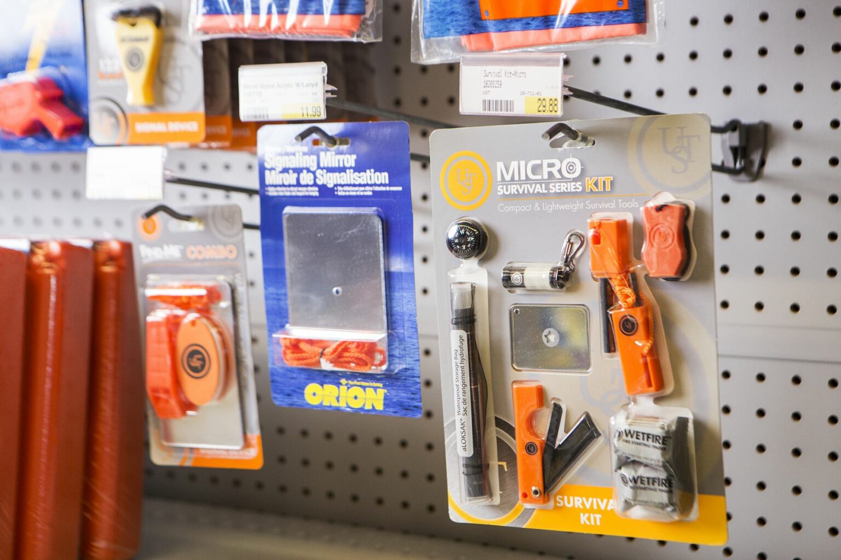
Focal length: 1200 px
> Measure the width of the blue packaging card at (x=389, y=279) from the image. In mm, please. Format: JSON
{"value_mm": 103}
> What is the length of the orange handled tool at (x=624, y=307) at its widest or tallest, whichever is longer? In mm, please. Format: JSON
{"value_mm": 109}
> Determine the length of the orange rope coil. In mm, please. Format: JSON
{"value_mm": 72}
> Which is bigger, the price tag holder at (x=512, y=84) or the blue packaging card at (x=389, y=279)? Format: JSON
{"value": "blue packaging card"}
> Looking at the blister pack packaging at (x=579, y=326), how wide is it? In mm, please. Format: JSON
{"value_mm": 172}
> The orange rope coil is how far from the camera? In mm, please. Format: JSON
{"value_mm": 844}
> narrower than 50 mm, the orange handled tool at (x=624, y=307)? Format: JSON
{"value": true}
> Quick check: how far is the blue packaging card at (x=389, y=279) from the orange rope coil at (x=333, y=354)? In mm, please. Format: JSON
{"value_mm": 67}
